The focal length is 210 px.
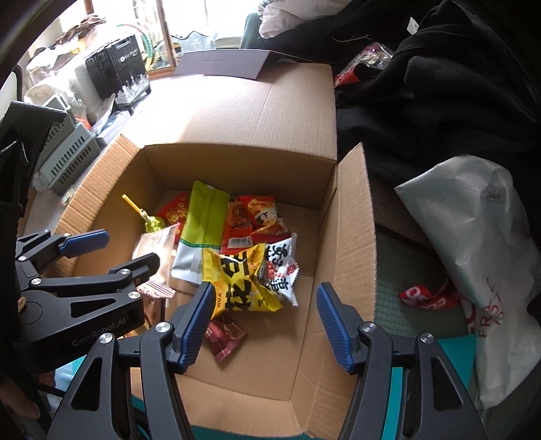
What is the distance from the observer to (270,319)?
0.649 ft

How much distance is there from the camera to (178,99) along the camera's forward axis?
0.807ft

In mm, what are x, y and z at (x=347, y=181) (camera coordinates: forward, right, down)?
(159, 66, -41)

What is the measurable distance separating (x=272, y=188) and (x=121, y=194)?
0.181 metres

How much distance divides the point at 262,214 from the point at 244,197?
0.031 meters

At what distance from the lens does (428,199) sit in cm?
15.4

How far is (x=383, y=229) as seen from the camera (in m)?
0.243

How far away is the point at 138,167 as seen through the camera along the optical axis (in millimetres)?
215

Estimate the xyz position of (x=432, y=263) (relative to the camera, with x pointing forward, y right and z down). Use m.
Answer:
(0.216, 0.226, 0.044)

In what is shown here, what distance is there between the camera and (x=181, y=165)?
0.234 meters

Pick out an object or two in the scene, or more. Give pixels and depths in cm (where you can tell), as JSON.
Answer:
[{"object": "bright window", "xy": [200, 20]}, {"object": "white plastic bag", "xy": [473, 237]}, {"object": "yellow bag", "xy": [242, 281], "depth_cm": 18.0}]

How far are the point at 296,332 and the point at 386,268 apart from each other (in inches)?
5.40

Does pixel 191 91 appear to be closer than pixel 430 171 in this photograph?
No

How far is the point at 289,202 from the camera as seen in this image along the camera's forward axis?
259 millimetres

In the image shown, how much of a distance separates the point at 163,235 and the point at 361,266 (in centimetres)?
19.8

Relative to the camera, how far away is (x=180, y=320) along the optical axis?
3.15 inches

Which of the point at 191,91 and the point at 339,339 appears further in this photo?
the point at 191,91

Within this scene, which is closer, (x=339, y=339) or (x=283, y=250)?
(x=339, y=339)
